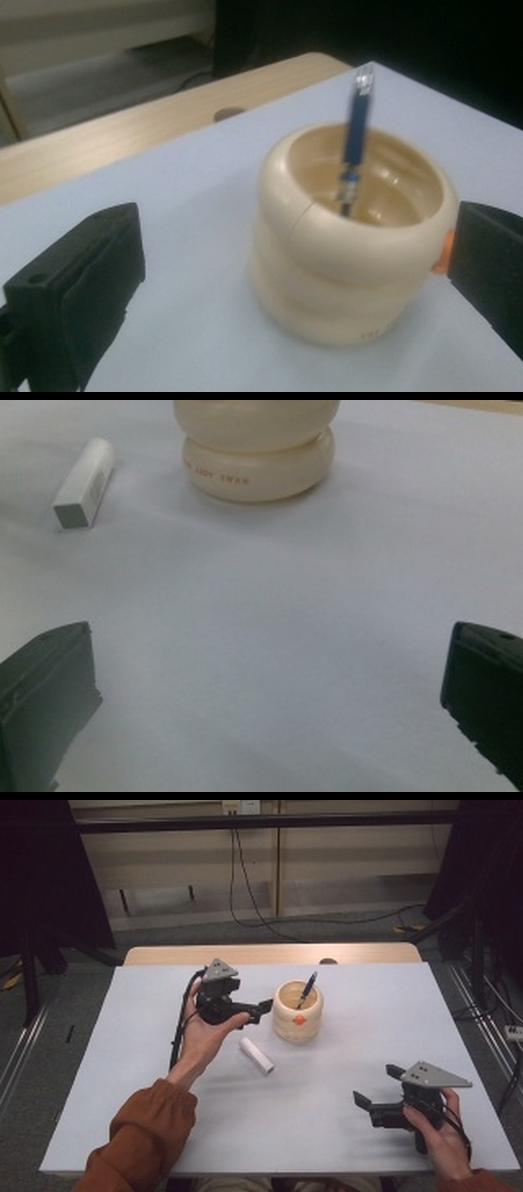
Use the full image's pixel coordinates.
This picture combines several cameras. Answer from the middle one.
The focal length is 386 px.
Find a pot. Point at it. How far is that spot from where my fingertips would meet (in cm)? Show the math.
Where the fingertips would meet: at (262, 633), depth ≈ 11.2 cm
Pot: at (257, 459), depth ≈ 22.2 cm
Forward = object depth − fingertip depth = 22.2 − 11.2 = 11.0 cm
Right of the fingertips ≈ 0.5 cm
Down from the fingertips ≈ -9.4 cm
Total distance = √(forward² + right² + down²) = √(11.0² + 0.5² + (-9.4)²) = 14.5 cm
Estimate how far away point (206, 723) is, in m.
0.141
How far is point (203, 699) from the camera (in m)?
0.149
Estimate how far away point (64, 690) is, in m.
0.075
